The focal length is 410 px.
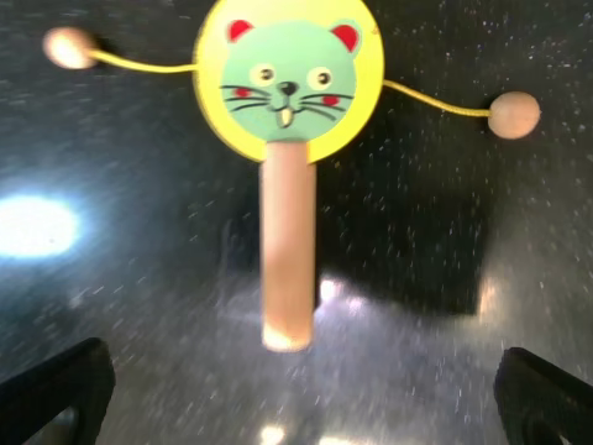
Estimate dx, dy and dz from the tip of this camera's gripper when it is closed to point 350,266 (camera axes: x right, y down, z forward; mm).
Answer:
(14, -18, 25)

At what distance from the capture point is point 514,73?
106 mm

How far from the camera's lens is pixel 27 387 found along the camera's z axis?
7.4cm

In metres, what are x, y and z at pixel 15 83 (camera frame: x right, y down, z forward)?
(-0.089, -0.044, 0.129)

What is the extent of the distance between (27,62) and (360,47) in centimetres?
10.3

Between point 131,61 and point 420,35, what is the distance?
8.3 cm

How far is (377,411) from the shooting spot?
13.3 centimetres

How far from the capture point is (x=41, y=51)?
0.125 meters

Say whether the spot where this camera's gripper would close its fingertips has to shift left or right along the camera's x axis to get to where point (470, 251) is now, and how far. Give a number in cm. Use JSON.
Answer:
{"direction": "right", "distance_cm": 4.9}

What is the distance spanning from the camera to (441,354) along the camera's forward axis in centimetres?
12.6

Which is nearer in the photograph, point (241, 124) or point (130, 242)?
point (241, 124)

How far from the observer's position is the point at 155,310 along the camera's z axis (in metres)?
0.138

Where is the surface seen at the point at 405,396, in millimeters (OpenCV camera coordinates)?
(36, 57, 131)

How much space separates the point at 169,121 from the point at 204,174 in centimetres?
1.9

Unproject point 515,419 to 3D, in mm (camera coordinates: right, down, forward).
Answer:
(49, 44, 88)

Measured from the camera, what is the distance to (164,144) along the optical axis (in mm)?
125

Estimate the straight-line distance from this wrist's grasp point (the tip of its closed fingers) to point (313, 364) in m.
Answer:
0.037

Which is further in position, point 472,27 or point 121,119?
point 121,119

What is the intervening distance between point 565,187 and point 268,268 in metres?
0.085

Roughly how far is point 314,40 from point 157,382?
12.3 cm

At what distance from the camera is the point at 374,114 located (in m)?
0.113

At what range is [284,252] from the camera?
0.359 feet

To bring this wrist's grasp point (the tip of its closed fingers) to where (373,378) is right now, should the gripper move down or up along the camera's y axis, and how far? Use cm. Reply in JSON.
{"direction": "down", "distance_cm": 2.0}

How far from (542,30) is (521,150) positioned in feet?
0.100
